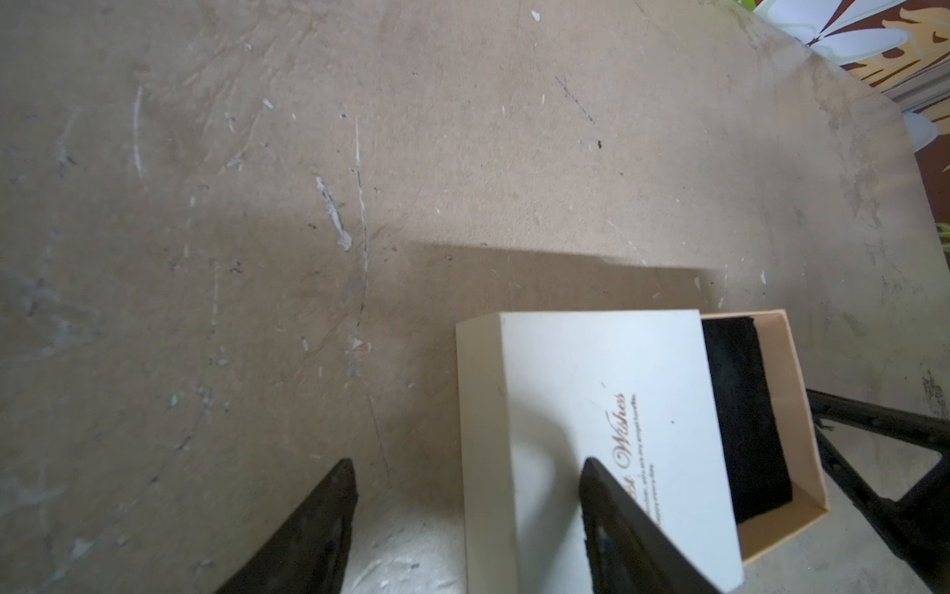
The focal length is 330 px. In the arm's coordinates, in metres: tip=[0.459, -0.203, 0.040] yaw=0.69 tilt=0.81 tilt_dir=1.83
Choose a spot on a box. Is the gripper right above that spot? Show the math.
Box: pixel (579, 384)
Spot straight below the gripper: (444, 462)
Offset right in the picture ~ 0.030 m
Offset up in the picture ~ 0.024 m
Picture right, in the arm's axes = (cos(yaw), sin(yaw)) = (cos(0.69), sin(0.69)) = (0.771, 0.637)
Picture up, in the arm's axes = (-sin(yaw), cos(yaw)) = (-0.637, 0.771)
Move = offset right * picture right + offset up * picture up = 0.030 * (0.771, 0.637) + 0.024 * (-0.637, 0.771) = (0.008, 0.038) m
Target = tip + move = (0.459, -0.203) + (0.008, 0.038) = (0.467, -0.165) m
Distance to move = sqrt(0.008**2 + 0.038**2) = 0.039 m
Lined up (within 0.02 m)? 0.039 >= 0.02, so no
